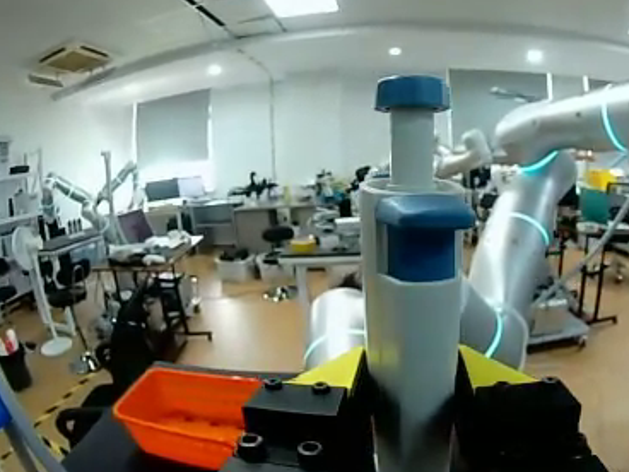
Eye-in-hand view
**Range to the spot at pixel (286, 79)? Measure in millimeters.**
roughly 4834 mm

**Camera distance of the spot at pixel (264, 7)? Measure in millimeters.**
roughly 2809 mm

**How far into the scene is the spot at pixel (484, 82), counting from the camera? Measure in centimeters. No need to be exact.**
roughly 453 cm

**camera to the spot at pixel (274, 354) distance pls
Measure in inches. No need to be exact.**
roughly 90 in

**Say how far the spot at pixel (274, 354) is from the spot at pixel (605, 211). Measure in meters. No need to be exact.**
roughly 2.39 m

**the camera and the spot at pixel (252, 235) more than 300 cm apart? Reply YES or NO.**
YES

